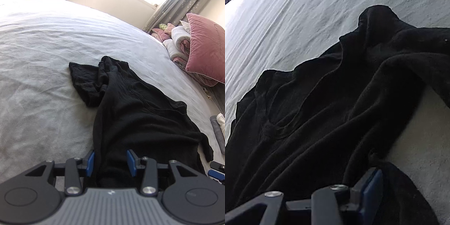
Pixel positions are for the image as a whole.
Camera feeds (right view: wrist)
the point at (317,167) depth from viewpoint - 243 millimetres
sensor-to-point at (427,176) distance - 183 millimetres
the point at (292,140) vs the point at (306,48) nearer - the point at (292,140)
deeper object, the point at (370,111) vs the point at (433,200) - the point at (370,111)
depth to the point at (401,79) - 225 millimetres
